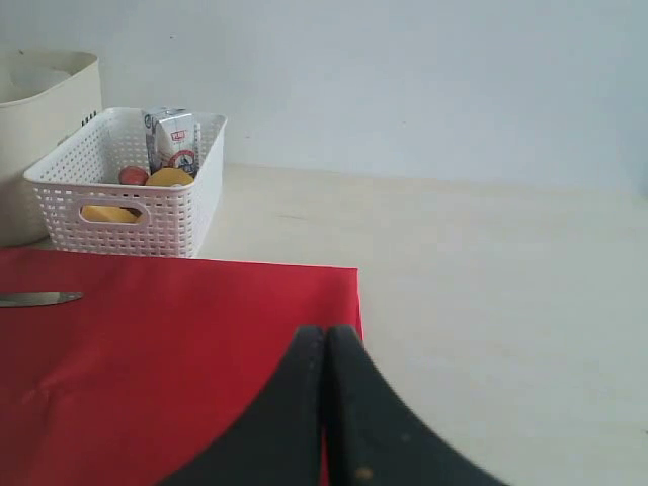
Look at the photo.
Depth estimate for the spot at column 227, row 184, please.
About 64.3 centimetres
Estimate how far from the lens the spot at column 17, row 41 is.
About 64.0 centimetres
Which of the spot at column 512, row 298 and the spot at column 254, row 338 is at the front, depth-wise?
The spot at column 254, row 338
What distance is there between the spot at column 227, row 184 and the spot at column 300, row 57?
About 18.4 centimetres
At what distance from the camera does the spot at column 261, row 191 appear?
About 63.3 centimetres
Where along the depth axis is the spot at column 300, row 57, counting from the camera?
About 62.0 centimetres
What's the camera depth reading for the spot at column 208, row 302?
About 42.2 centimetres
